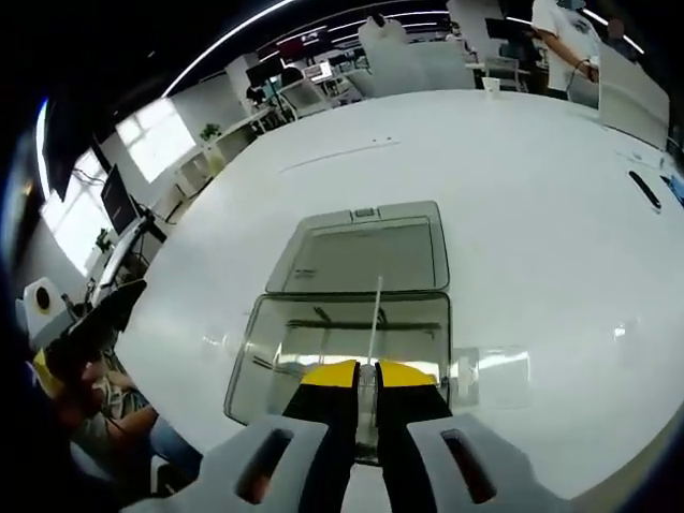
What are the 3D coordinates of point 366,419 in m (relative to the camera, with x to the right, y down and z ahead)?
(0.017, 0.127, 0.143)

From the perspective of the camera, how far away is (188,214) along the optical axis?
25.73 inches

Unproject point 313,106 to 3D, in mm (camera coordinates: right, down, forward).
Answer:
(-319, -1500, 1905)

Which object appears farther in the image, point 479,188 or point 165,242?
point 165,242

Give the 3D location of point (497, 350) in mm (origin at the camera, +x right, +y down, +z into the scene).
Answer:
(121, 74, 136)

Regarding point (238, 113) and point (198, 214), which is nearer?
point (198, 214)

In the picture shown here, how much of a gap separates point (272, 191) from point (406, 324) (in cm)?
39.9

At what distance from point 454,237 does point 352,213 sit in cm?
11.9

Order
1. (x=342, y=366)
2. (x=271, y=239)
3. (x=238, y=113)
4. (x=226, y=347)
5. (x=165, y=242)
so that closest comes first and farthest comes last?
(x=342, y=366) < (x=226, y=347) < (x=271, y=239) < (x=165, y=242) < (x=238, y=113)

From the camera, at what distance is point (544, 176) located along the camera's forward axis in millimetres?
227

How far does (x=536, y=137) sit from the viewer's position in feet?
0.99

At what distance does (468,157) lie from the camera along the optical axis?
0.31 m

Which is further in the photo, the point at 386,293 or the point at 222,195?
the point at 222,195

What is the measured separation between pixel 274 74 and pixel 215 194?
140.23 inches

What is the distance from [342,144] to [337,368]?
528 millimetres

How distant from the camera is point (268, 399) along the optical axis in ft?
0.57

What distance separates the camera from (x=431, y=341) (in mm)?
164

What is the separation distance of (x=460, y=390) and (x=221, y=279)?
0.34m

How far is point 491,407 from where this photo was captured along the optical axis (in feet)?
0.36

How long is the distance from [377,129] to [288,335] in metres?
0.53

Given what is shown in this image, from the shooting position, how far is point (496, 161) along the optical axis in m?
0.28

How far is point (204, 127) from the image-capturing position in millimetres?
4043

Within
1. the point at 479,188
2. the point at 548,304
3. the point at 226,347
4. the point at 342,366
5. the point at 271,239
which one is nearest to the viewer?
the point at 342,366
